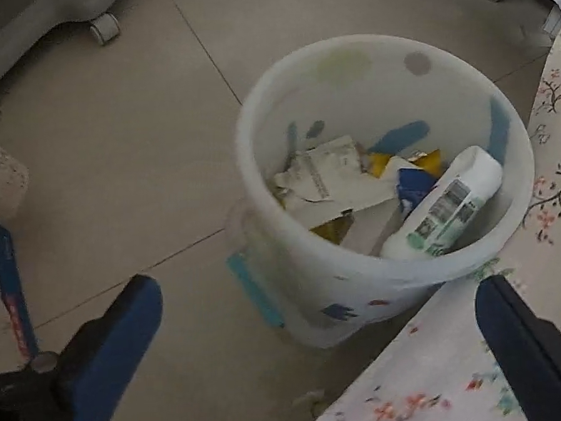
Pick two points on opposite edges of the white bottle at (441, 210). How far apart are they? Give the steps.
True size: about 3.4 cm
Opposite edges: (425, 196), (465, 230)
Size in pixels = sqrt((465 - 425)^2 + (230 - 196)^2) = 52 px
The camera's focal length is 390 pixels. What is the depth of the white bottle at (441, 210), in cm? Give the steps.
Depth = focal length * true size / size in pixels = 390 * 3.4 / 52 = 25.5 cm
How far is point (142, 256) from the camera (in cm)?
48.1
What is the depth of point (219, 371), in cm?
41.6
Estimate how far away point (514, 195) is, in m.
0.206
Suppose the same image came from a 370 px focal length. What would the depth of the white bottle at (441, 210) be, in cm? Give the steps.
Depth = focal length * true size / size in pixels = 370 * 3.4 / 52 = 24.2 cm
